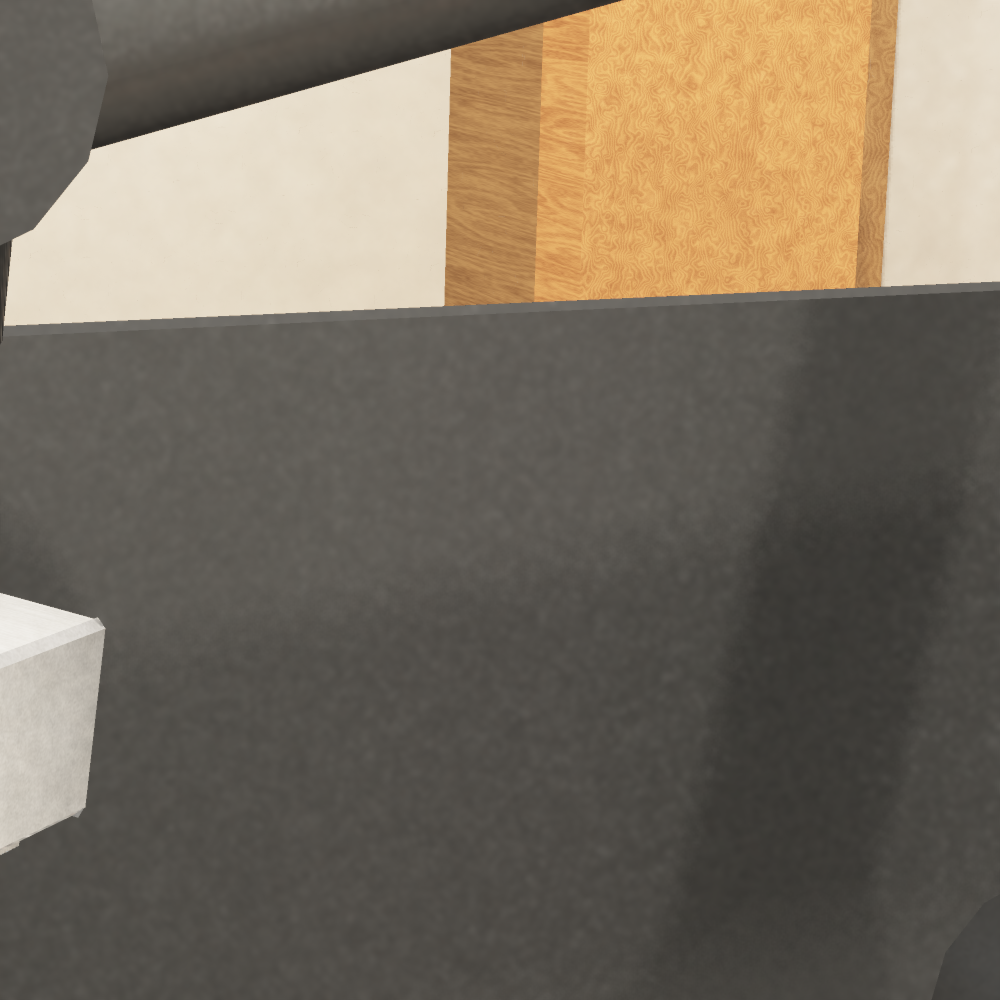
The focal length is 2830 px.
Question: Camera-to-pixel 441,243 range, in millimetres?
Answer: 3694 mm.

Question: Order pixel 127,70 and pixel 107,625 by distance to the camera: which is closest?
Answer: Pixel 127,70.

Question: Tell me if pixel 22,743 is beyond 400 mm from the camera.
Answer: Yes.

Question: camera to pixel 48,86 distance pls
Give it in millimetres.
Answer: 672 mm.

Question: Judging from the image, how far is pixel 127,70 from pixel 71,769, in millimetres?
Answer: 184 mm.

